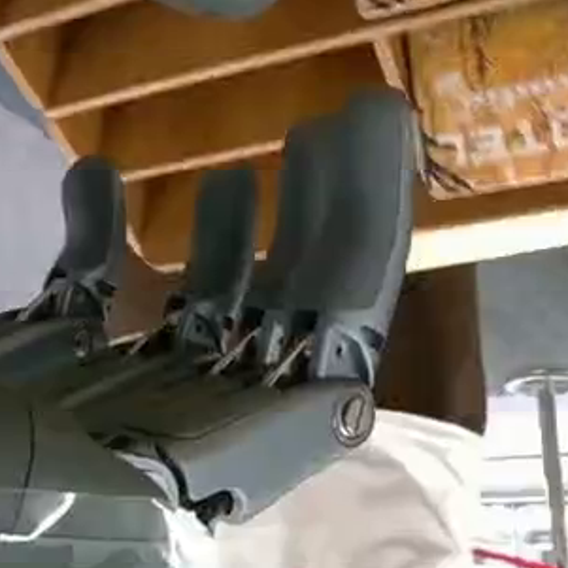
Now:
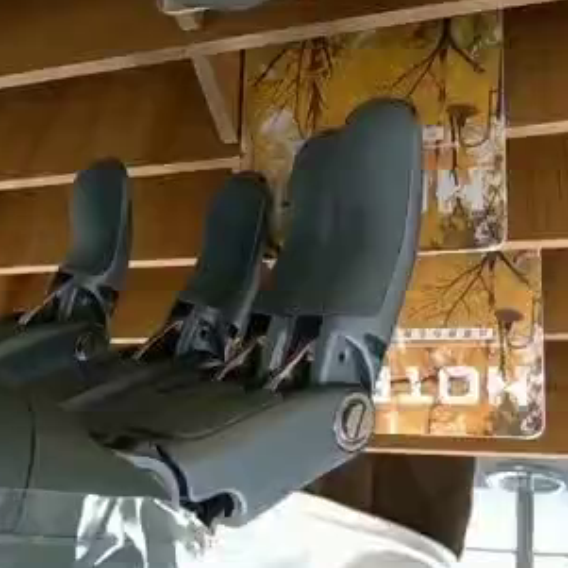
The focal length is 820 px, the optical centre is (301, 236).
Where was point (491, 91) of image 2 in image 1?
out of view
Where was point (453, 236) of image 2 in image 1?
out of view
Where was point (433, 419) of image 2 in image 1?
[548, 164]
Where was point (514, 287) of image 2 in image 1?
out of view
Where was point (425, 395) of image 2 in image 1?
[538, 143]
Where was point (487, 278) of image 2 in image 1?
out of view
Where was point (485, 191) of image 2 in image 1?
out of view
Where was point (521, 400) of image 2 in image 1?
out of view
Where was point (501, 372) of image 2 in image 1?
out of view
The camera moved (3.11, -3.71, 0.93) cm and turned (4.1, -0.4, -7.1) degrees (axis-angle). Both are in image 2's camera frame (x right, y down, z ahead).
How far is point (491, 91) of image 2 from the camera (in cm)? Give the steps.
Same point in image 1: out of view, so can't triangulate
Estimated depth ≈ 15.3 cm
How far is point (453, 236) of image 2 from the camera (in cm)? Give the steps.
Same point in image 1: out of view, so can't triangulate
Estimated depth ≈ 15.0 cm
